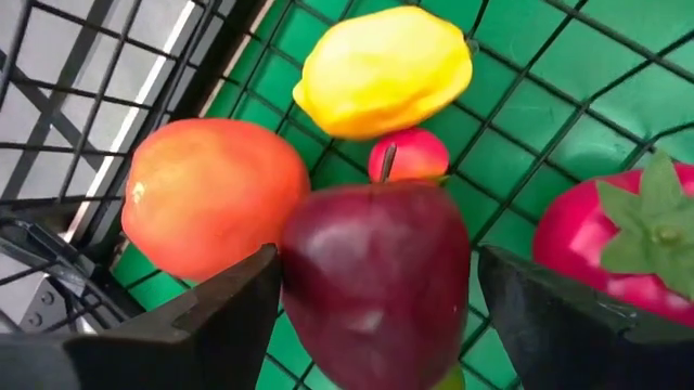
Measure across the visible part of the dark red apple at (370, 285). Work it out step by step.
Physical size ≈ 5.4 cm
Edge pixels: (283, 285), (467, 285)
Apparent size = 467 − 283 = 184 px
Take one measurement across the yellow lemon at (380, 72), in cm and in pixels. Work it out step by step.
Physical size ≈ 6.9 cm
Edge pixels: (294, 98), (468, 46)
Apparent size = √((468 − 294)² + (98 − 46)²) = 182 px
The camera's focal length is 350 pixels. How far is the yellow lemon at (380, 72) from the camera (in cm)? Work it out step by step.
Distance from the camera = focal length × physical size ÷ apparent size = 350 × 6.9 ÷ 182 = 13.3 cm
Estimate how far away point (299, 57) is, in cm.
17.9
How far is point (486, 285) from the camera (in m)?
0.102
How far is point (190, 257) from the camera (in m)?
0.126
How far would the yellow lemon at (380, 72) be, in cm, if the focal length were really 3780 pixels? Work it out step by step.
Distance from the camera = focal length × physical size ÷ apparent size = 3780 × 6.9 ÷ 182 = 143.3 cm
